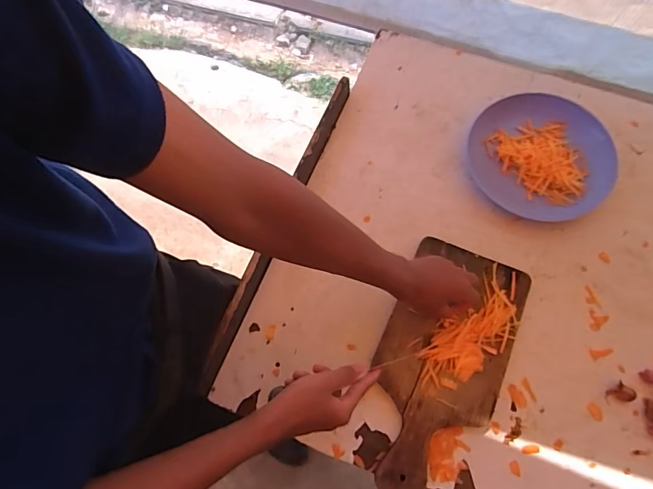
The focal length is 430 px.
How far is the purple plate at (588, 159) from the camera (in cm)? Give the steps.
Edge pixels: (466, 157), (617, 157)
Real size ≈ 24.1 cm
Apparent size = 617 − 466 = 151 px
Distance = focal length × real size / apparent size = 430 × 24.1 / 151 = 68.6 cm
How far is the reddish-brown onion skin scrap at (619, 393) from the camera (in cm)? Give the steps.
Edge pixels: (607, 388), (636, 398)
Real size ≈ 4.0 cm
Apparent size = √((636 − 607)² + (398 − 388)²) = 31 px
Distance = focal length × real size / apparent size = 430 × 4.0 / 31 = 55.5 cm
